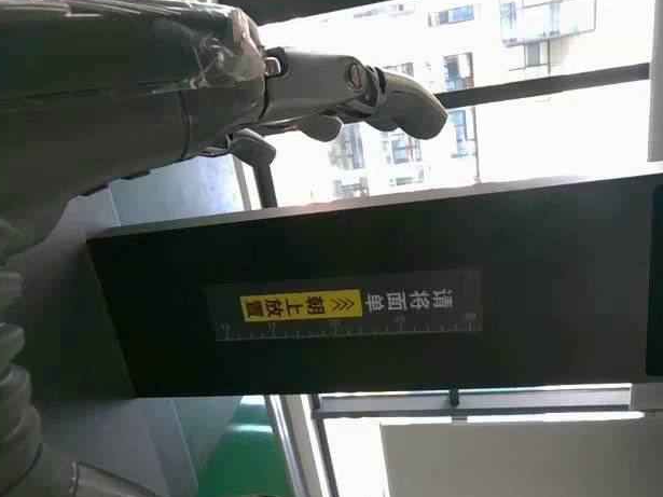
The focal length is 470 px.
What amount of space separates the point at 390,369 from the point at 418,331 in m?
0.039

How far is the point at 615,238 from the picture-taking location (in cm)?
30.1

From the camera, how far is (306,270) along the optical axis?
342 millimetres

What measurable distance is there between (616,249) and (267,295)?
243mm

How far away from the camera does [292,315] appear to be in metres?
0.355

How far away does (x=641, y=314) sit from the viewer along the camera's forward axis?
12.21 inches

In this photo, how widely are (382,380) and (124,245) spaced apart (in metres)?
0.227

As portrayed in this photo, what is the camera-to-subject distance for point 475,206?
1.017 feet

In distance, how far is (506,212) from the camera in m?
0.308

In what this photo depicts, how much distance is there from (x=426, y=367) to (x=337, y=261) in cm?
10.4

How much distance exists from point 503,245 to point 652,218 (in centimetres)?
9.2

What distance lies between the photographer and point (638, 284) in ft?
1.002

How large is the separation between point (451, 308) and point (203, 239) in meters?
0.189

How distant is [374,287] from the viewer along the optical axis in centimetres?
33.7

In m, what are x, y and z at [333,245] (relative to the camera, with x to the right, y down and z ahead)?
(0.002, -0.002, 0.333)

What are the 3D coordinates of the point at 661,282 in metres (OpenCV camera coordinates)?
(0.217, 0.023, 0.303)

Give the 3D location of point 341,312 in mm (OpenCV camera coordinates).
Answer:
(7, 47, 347)

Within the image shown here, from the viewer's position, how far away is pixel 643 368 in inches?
12.61
